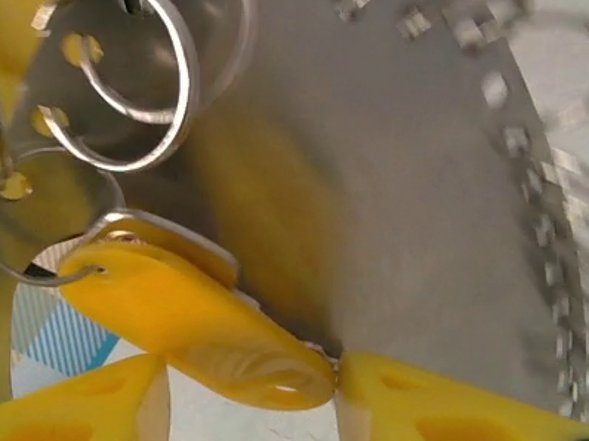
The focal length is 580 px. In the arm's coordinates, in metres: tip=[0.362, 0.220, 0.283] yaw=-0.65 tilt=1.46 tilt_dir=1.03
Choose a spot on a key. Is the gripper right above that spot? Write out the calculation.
Key: at (204, 324)
Where the gripper would land: (250, 382)
Offset right in the picture ~ 0.006 m, ignoring height (the point only appears left of the landing spot because of the viewpoint)
Offset up in the picture ~ 0.000 m
Picture right, in the arm's axes = (cos(yaw), sin(yaw)) = (cos(-0.65), sin(-0.65)) = (0.796, -0.605)
Picture up, in the arm's axes = (-sin(yaw), cos(yaw)) = (0.605, 0.796)
Move = offset right * picture right + offset up * picture up = 0.006 * (0.796, -0.605) + 0.000 * (0.605, 0.796) = (0.005, -0.004) m
Goal = tip + move = (0.362, 0.220) + (0.005, -0.004) = (0.367, 0.216) m
Distance to move = sqrt(0.005**2 + (-0.004)**2) = 0.006 m
Lined up (within 0.02 m)? 0.006 < 0.02, so yes
